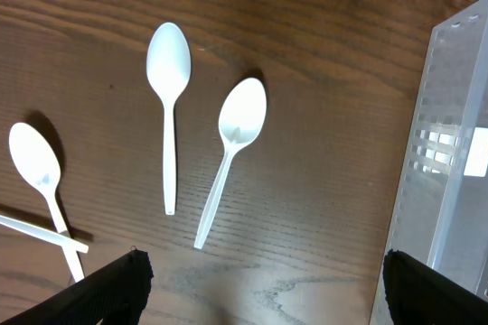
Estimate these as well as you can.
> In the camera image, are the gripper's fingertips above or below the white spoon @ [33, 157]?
Below.
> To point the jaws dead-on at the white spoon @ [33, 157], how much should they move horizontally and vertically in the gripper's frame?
Left 20.2cm; down 3.5cm.
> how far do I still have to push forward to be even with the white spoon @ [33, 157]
15.9cm.
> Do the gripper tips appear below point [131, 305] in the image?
No.
